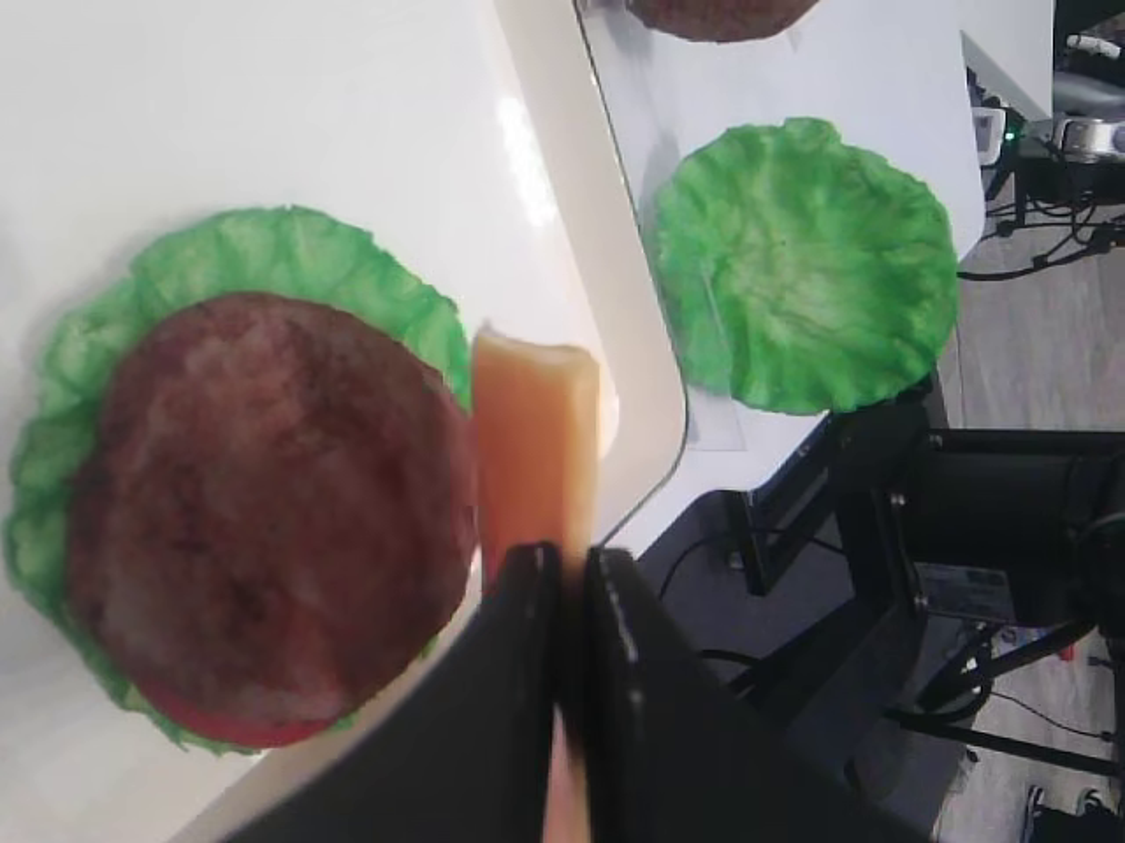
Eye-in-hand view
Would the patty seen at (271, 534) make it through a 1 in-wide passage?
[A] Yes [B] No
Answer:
B
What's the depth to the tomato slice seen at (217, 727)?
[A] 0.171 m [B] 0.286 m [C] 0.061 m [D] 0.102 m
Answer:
A
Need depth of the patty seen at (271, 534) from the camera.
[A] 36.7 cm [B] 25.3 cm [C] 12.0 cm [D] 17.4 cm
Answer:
D
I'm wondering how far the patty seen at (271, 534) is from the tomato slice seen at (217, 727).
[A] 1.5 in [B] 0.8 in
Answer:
A
